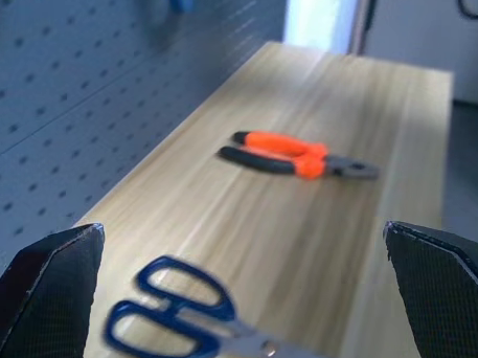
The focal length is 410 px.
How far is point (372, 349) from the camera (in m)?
0.28
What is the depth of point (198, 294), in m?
0.31
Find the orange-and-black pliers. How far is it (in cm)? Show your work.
Position in the image: (277, 153)
Edges: (237, 146), (378, 170)
Span in the image = √((378 − 237)² + (170 − 146)²) = 143 px
Actual span ≈ 14.9 cm
Depth = focal length × actual span / span in the image = 410 × 14.9 / 143 = 42.7 cm
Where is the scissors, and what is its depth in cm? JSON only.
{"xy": [182, 315], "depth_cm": 29.9}
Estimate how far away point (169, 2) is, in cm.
36.5
